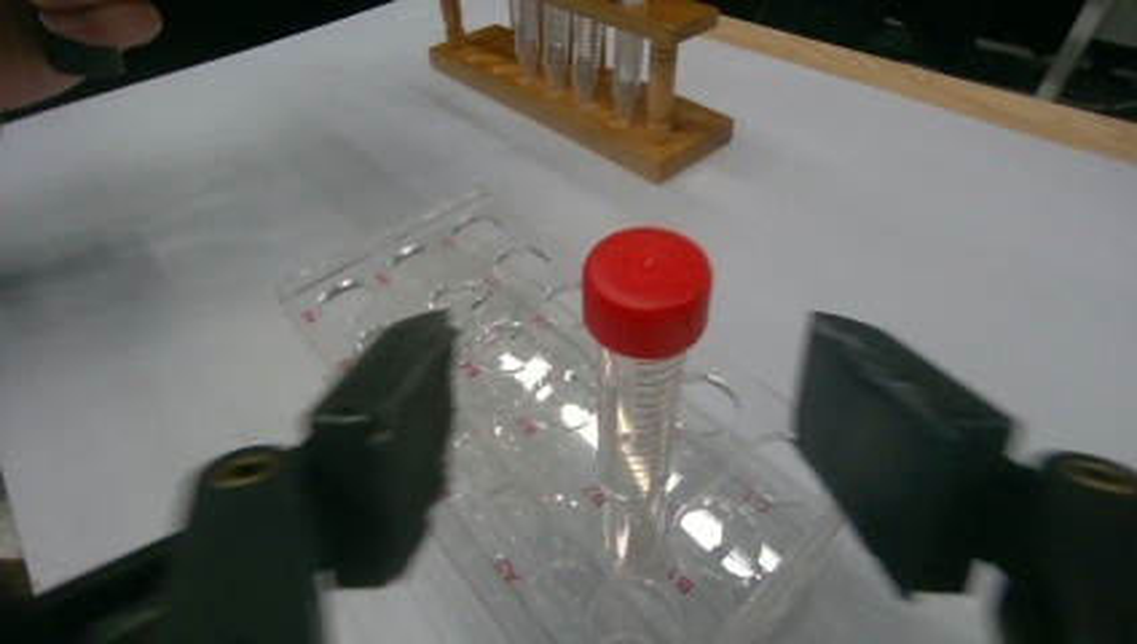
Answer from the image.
Query: Which way, closer to the camera or farther from it, must the red cap @ (644,264) be carried to arrive at the wooden rack @ (677,130)?
Result: farther
Query: Relative to where the red cap @ (644,264) is in the frame, is the wooden rack @ (677,130) up or down?
Result: up
Query: Is the red cap @ (644,264) small enough across to fit between gripper fingers set to 0.3 inches? Write 1 for yes and 0 for no.
Result: 0
